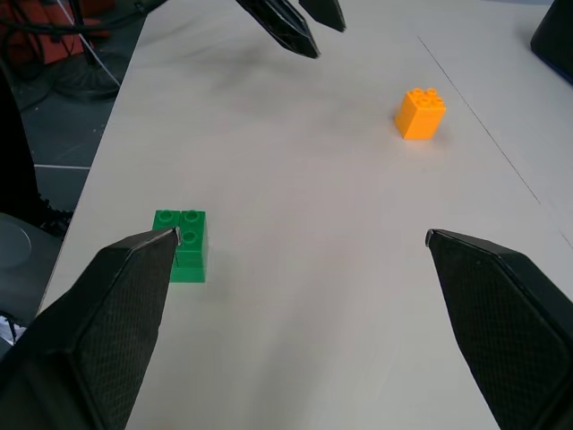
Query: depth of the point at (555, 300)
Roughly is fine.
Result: 6 centimeters
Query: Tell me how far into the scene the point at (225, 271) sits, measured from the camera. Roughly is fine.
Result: 23 centimeters
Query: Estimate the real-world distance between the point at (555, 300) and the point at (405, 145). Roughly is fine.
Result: 29 centimeters
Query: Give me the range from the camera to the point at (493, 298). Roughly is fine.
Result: 7 centimeters
